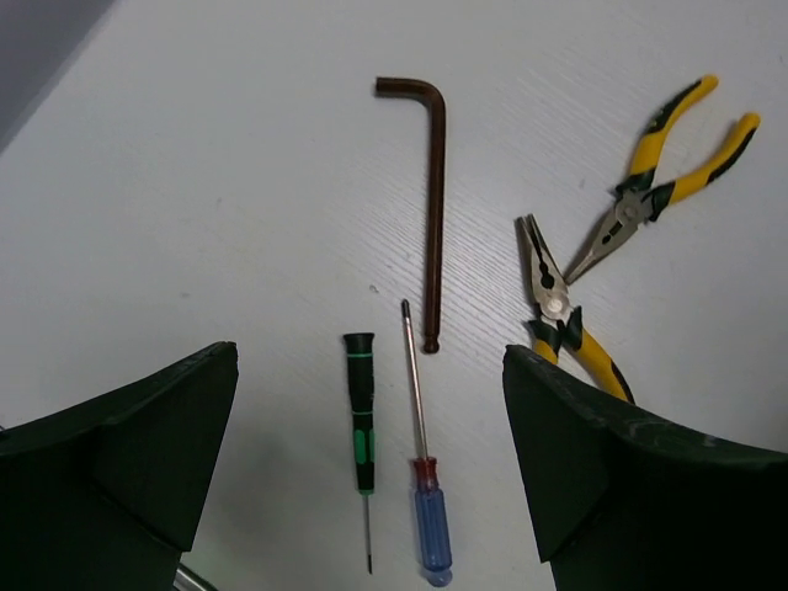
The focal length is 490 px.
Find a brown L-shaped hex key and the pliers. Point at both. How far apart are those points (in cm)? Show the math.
Brown L-shaped hex key: pixel (420, 91), depth ≈ 31.2 cm
Pliers: pixel (557, 329), depth ≈ 29.7 cm
Gap across the image ≈ 17.4 cm
Depth gap = 31.2 - 29.7 = 1.5 cm
Distance = sqrt(gap across the image^2 + depth gap^2) = sqrt(17.4^2 + 1.5^2) = 17.5 cm
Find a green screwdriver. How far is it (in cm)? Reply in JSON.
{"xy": [360, 341], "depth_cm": 29.3}
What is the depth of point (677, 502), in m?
0.060
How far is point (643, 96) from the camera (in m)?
0.320
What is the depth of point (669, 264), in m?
0.312
